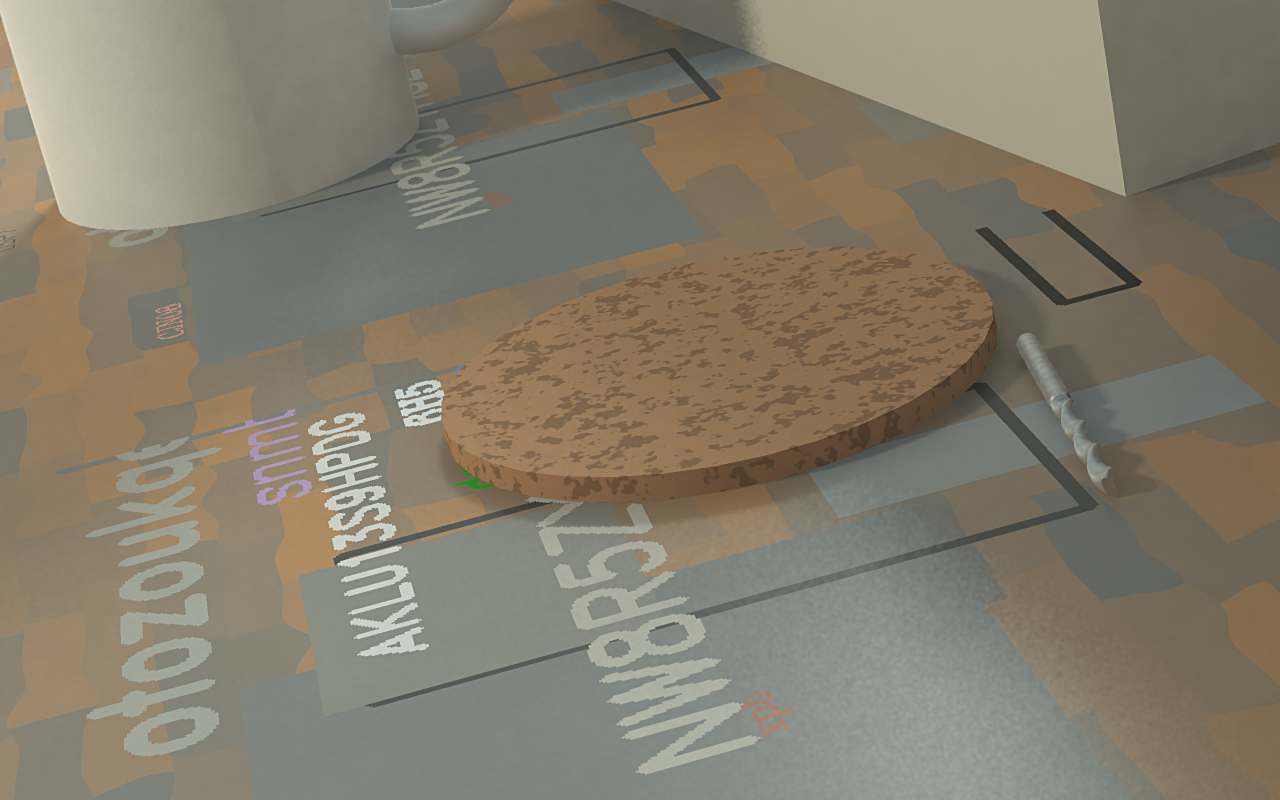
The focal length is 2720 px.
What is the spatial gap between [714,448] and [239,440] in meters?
0.092

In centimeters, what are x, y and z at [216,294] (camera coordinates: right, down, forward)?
(-8.0, -2.0, 51.1)

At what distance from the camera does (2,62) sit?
2.414 ft

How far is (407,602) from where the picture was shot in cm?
36.9

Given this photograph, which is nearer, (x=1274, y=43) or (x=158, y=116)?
(x=1274, y=43)

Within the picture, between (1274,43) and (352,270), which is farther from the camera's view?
(352,270)

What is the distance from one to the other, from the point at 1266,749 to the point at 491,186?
27.7cm

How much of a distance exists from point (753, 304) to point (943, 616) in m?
0.112

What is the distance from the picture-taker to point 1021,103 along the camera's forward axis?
0.482m

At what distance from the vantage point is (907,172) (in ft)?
1.620

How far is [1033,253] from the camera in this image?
44.3 centimetres

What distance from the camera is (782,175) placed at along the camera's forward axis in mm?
507

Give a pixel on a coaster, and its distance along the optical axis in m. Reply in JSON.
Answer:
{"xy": [719, 374], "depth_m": 0.411}

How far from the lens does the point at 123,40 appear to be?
1.781 ft

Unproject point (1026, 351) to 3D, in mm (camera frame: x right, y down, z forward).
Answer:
(57, -7, 398)

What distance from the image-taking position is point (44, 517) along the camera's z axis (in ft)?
1.393

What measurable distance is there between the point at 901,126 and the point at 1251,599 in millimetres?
213
